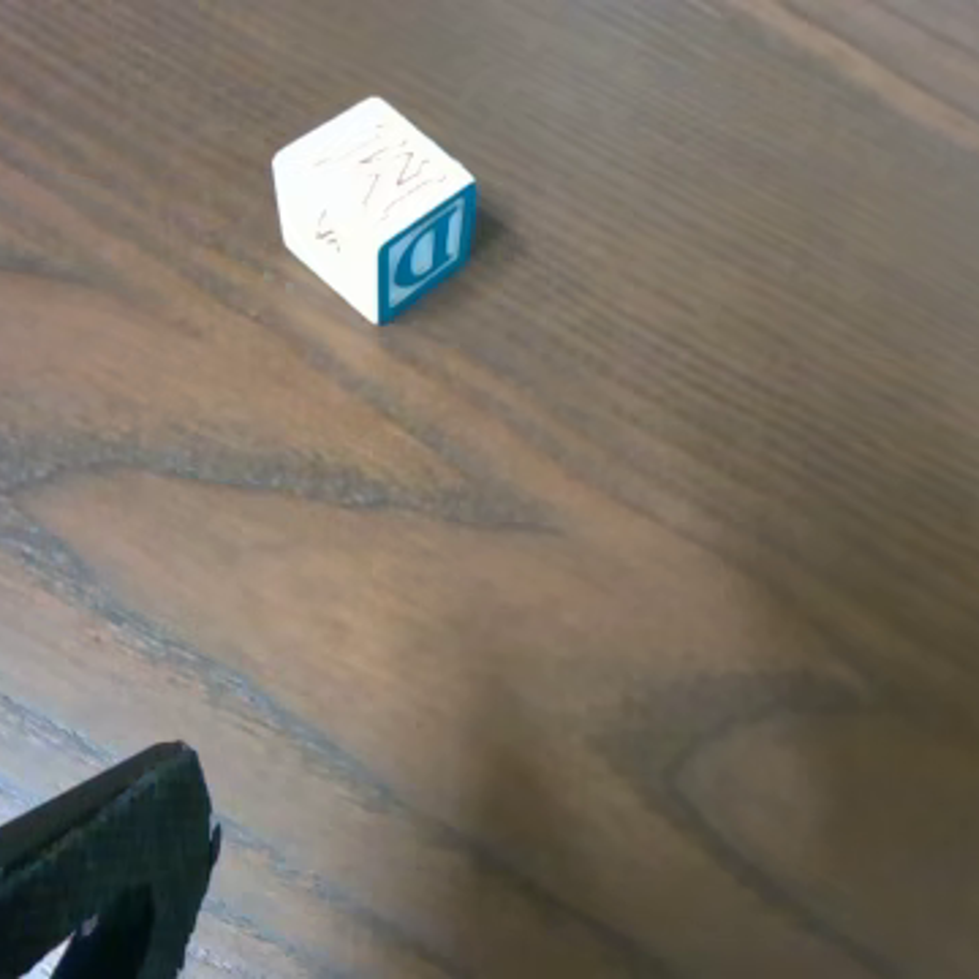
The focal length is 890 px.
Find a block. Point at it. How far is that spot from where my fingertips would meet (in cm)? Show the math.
Where the fingertips would meet: at (623, 809), depth ≈ 9.5 cm
Block: at (376, 194), depth ≈ 17.6 cm
Forward = object depth − fingertip depth = 17.6 − 9.5 = 8.1 cm
Right of the fingertips ≈ -5.0 cm
Down from the fingertips ≈ -9.3 cm
Straight-line distance = √(forward² + right² + down²) = √(8.1² + (-5.0)² + (-9.3)²) = 13.3 cm
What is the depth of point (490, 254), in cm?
21.7
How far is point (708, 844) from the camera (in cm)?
17.4
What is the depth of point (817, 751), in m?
0.19
